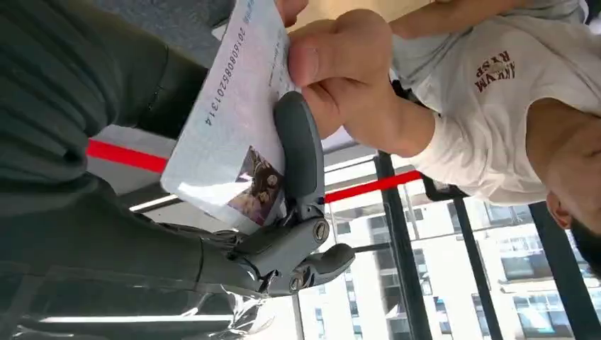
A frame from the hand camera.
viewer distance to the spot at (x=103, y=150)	0.8 metres
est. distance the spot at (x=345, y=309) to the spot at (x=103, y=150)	3.4 metres
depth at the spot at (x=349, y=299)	3.5 metres
